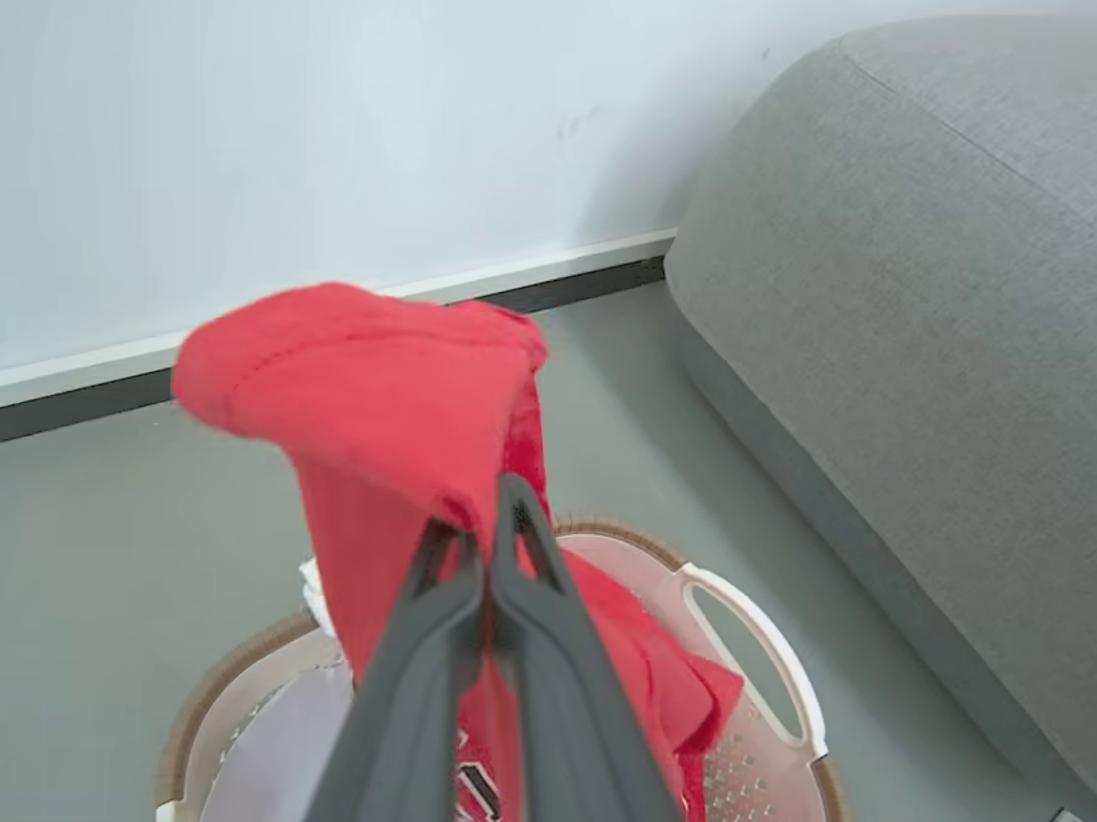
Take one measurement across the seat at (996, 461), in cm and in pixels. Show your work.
Physical size ≈ 51.3 cm
Edges: (996, 18), (996, 746)
Size in pixels = 746 - 18 = 728 px
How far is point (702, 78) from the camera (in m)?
0.586
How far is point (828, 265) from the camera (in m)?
0.447
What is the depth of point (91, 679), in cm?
44.0
